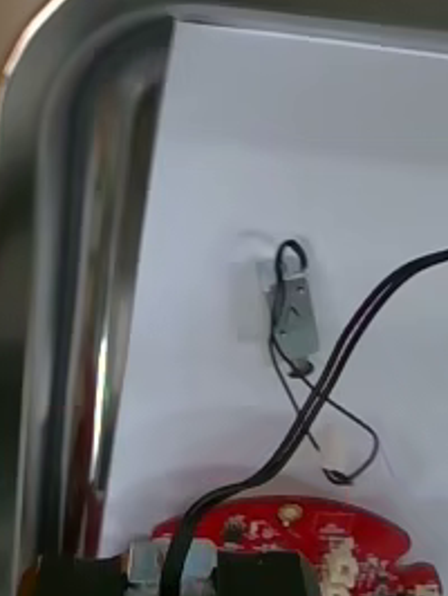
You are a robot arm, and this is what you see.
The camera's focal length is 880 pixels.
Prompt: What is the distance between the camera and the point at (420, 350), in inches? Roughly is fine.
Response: 9 in

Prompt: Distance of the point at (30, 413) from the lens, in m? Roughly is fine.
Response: 0.19 m

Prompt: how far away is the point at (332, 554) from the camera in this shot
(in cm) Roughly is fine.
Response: 23 cm

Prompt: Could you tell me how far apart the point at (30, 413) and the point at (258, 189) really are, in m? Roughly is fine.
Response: 0.07 m

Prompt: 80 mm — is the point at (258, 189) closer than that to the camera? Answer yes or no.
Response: no

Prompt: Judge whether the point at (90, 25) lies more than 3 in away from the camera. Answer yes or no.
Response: yes

